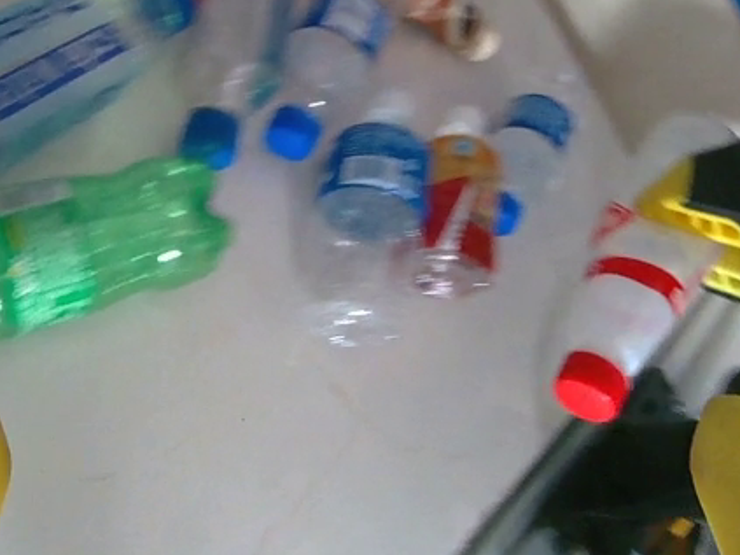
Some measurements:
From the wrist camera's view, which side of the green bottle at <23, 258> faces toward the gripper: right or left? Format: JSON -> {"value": "right"}
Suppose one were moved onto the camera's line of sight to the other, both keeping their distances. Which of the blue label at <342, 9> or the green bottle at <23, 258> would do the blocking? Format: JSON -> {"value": "the green bottle"}
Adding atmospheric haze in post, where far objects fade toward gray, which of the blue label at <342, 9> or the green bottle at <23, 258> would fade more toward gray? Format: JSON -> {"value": "the blue label"}
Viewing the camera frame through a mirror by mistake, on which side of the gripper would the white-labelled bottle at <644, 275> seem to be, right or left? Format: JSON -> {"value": "left"}
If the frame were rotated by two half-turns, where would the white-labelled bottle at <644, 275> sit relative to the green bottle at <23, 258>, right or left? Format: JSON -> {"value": "right"}
